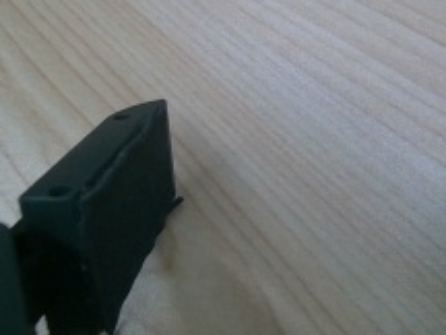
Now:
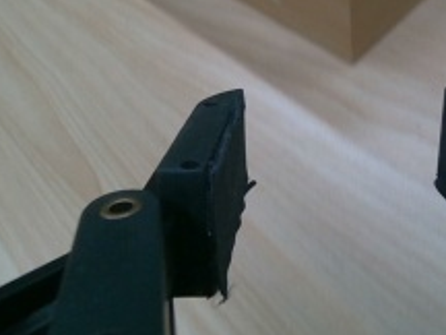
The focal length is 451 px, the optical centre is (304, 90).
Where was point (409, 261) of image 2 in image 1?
[347, 46]
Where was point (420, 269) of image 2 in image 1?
[360, 56]
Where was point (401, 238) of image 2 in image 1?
[337, 21]
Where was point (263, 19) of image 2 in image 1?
out of view
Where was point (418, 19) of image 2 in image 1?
out of view
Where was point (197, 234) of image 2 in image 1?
on the gripper
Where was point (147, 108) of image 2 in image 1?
out of view
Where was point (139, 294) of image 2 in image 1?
on the gripper
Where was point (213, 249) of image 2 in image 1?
on the gripper
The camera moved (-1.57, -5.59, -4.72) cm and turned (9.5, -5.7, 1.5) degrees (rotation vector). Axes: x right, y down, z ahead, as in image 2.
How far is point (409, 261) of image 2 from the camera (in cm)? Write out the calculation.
Same point in image 1: (347, 46)
Lens distortion: small
Corrected for the turn = (347, 46) rotated by (-9.5, 5.7, -1.5) degrees = (393, 119)
Parallax in y = 119 − 261 = -142 px
Pixels from centre = 119 − 90 = 29 px
Depth = (focal length × move down − pixels from centre × move ahead) ÷ parallax = (451 × (-5.59) − 29 × (-4.72)) ÷ (-142) = (-2521.09 − (-136.88)) ÷ (-142) = -2384.21 ÷ (-142) = 16.8 cm
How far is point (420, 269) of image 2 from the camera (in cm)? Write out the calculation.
Same point in image 1: (360, 56)
Lens distortion: small
Corrected for the turn = (360, 56) rotated by (-9.5, 5.7, -1.5) degrees = (407, 129)
Parallax in y = 129 − 269 = -140 px
Pixels from centre = 129 − 90 = 39 px
Depth = (focal length × move down − pixels from centre × move ahead) ÷ parallax = (451 × (-5.59) − 39 × (-4.72)) ÷ (-140) = (-2521.09 − (-184.08)) ÷ (-140) = -2337.01 ÷ (-140) = 16.7 cm
